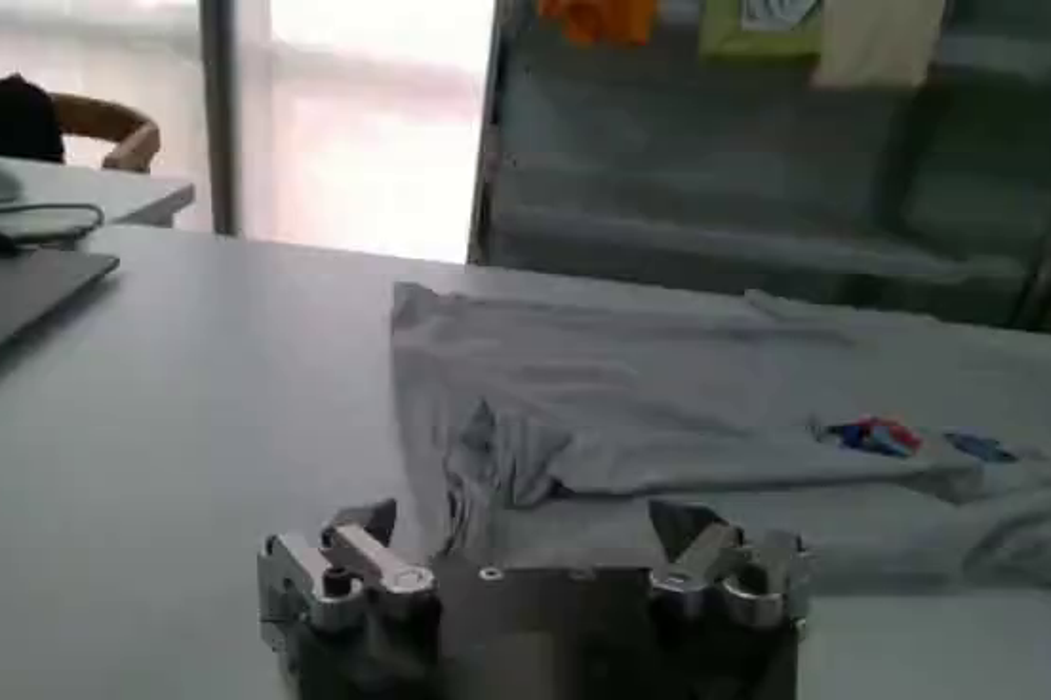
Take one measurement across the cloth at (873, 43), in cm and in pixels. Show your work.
True size ≈ 18.9 cm
Opposite edges: (821, 43), (935, 43)
Size in pixels = 935 − 821 = 114 px
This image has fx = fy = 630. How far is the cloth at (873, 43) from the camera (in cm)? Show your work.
Distance from the camera = focal length × true size ÷ size in pixels = 630 × 18.9 ÷ 114 = 104.4 cm
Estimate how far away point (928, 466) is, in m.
0.334
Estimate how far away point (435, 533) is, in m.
0.258
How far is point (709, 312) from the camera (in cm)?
56.0
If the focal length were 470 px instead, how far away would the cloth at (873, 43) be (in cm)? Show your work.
Distance from the camera = focal length × true size ÷ size in pixels = 470 × 18.9 ÷ 114 = 77.9 cm
